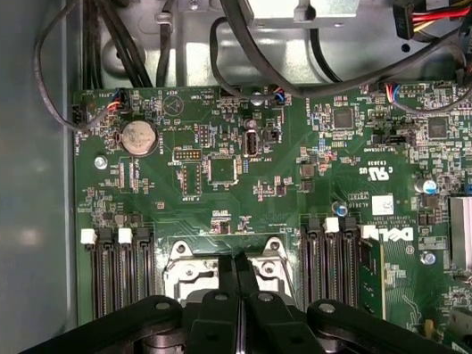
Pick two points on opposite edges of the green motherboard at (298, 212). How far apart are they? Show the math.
Real span: about 22.7 cm
Edges: (77, 212), (462, 212)
Apparent span = 462 - 77 = 385 px
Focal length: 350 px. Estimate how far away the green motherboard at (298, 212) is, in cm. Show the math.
Depth = focal length * real span / apparent span = 350 * 22.7 / 385 = 20.6 cm
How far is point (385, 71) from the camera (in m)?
0.201
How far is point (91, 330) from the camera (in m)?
0.093
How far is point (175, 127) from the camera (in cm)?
21.2
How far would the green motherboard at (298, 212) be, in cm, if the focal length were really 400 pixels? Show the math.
Depth = focal length * real span / apparent span = 400 * 22.7 / 385 = 23.6 cm
